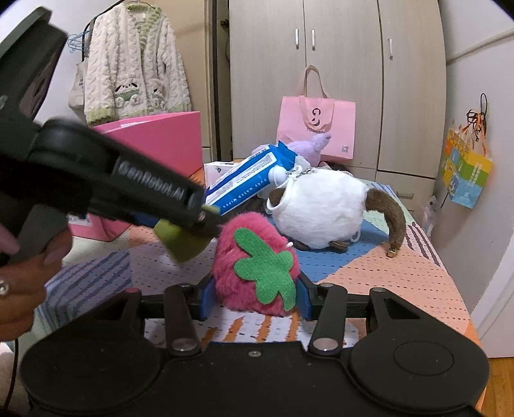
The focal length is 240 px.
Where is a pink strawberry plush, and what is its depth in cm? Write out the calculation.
Position in the image: (255, 265)
Edges: (214, 256), (300, 270)
Size in the image = √((300 - 214)² + (270 - 256)²) = 87 px
Real size ≈ 4.8 cm
Depth = focal length × real size / size in the image = 240 × 4.8 / 87 = 13.2 cm
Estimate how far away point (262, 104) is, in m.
0.996
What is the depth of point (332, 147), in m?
0.870
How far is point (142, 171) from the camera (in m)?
0.086
